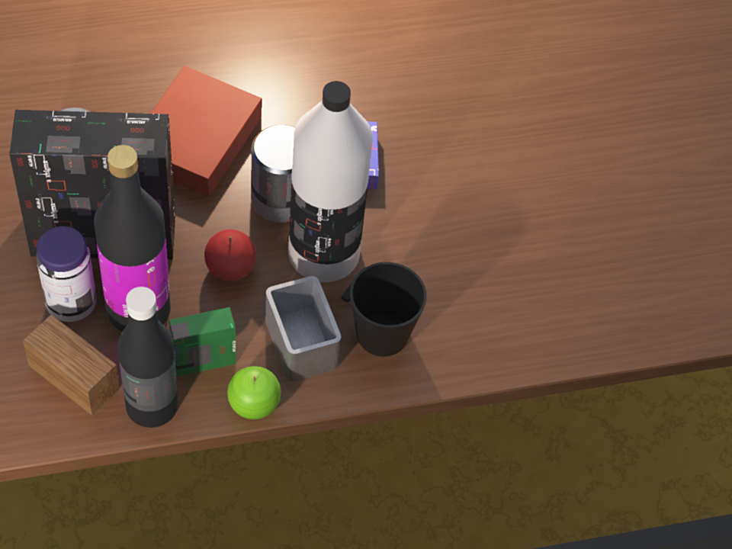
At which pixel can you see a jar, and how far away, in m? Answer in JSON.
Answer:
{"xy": [66, 274], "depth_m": 1.776}

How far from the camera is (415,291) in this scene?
1838 millimetres

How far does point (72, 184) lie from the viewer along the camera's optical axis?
1.786m

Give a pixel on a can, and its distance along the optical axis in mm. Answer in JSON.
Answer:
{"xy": [272, 172], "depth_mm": 1870}

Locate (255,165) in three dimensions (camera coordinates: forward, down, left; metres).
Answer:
(1.882, -0.130, 0.131)

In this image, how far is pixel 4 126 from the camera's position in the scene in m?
2.012

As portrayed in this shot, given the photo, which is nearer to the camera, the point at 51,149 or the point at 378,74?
the point at 51,149

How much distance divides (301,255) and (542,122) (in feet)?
1.318

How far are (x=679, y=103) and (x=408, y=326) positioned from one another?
560 millimetres

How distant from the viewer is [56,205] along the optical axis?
182.0 centimetres

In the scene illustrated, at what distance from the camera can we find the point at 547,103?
82.32 inches

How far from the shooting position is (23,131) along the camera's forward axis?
1.752 meters

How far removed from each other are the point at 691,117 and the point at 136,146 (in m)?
0.769

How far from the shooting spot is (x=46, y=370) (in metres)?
1.799

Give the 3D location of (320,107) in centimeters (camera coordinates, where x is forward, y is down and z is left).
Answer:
(170.0, -17.9, 4.9)

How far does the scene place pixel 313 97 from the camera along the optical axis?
81.49 inches

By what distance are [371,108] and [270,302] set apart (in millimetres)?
369

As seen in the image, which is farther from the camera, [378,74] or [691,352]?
[378,74]

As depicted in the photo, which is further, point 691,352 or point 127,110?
point 127,110
